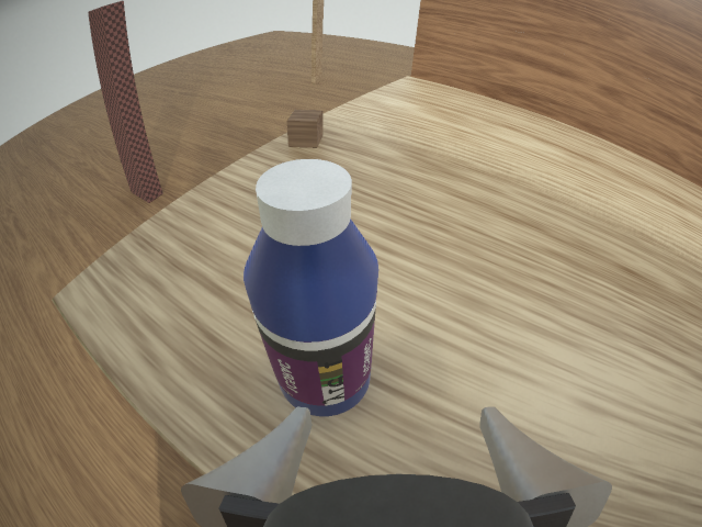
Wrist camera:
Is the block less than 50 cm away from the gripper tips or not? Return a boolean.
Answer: True
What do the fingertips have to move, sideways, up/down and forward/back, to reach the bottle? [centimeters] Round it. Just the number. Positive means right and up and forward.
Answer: [-3, 5, 0]
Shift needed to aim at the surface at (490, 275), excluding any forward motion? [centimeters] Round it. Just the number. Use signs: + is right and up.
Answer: [7, 2]
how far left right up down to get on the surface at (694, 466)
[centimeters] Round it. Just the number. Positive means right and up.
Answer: [19, -8]
